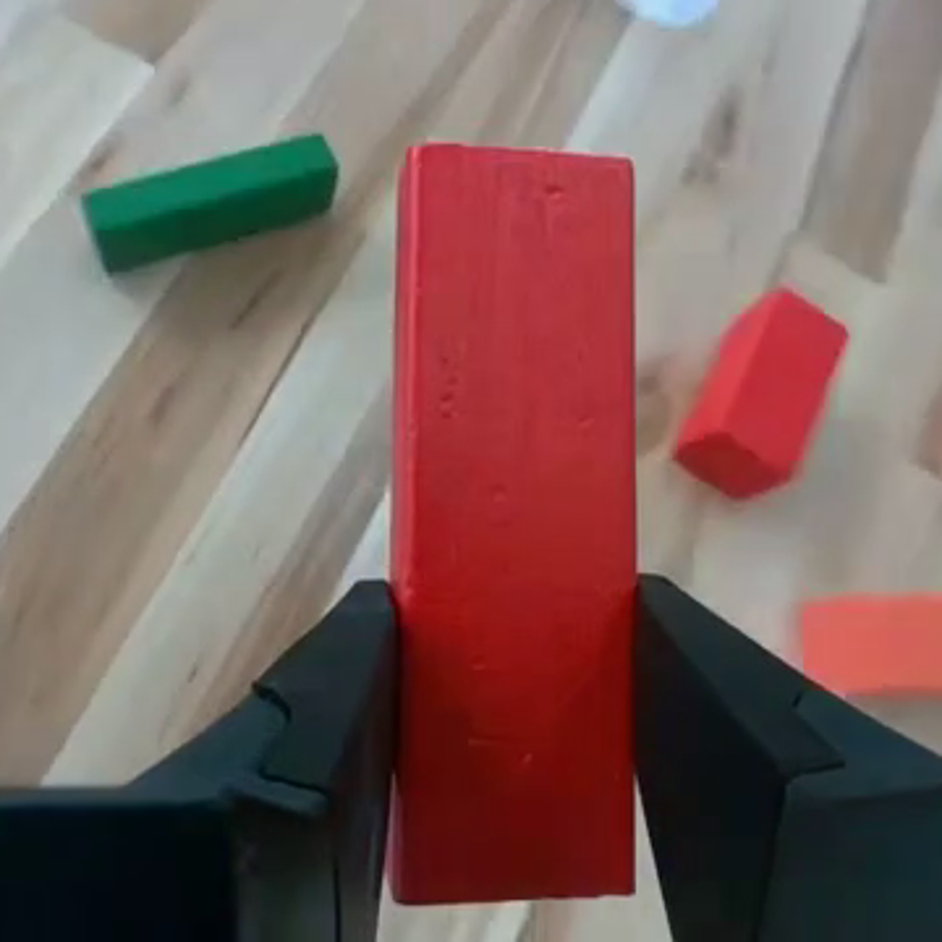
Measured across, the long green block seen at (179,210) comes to 0.9 in.
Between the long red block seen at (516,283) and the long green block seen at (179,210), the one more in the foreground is the long red block.
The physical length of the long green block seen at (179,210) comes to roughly 2.8 in.
